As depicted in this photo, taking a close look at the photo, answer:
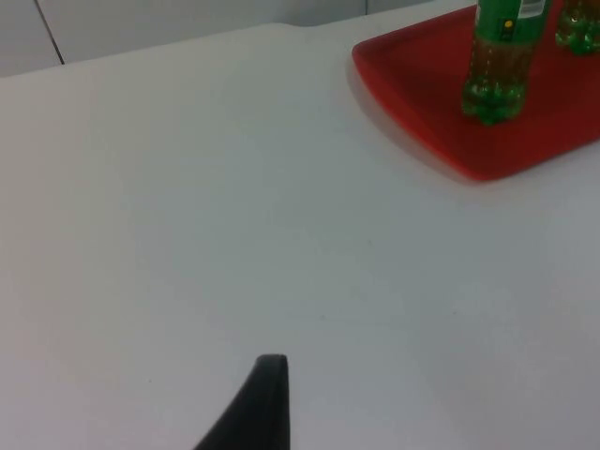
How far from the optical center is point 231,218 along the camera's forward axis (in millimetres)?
526

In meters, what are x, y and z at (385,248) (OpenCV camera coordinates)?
(0.071, 0.011, 0.494)

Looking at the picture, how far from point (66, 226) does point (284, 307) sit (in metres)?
0.223

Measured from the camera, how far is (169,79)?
674mm

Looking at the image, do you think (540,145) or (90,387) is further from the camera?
(540,145)

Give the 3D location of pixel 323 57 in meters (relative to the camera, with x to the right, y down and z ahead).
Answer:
(0.024, -0.212, 0.687)

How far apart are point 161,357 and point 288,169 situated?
223 mm

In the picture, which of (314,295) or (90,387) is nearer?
(90,387)

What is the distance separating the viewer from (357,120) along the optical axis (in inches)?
23.95

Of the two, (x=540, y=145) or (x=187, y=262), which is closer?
(x=187, y=262)

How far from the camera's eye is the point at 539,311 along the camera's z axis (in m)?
0.447

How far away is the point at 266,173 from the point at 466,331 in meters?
0.242

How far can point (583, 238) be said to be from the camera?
0.492m

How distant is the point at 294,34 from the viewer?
0.724 metres

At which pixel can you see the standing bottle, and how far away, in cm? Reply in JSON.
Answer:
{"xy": [497, 66], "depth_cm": 53.4}

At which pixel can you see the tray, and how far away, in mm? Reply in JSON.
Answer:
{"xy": [422, 104], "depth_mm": 608}

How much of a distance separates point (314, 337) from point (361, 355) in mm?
38

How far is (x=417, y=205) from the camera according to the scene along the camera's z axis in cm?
52.5

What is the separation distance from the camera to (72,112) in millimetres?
642
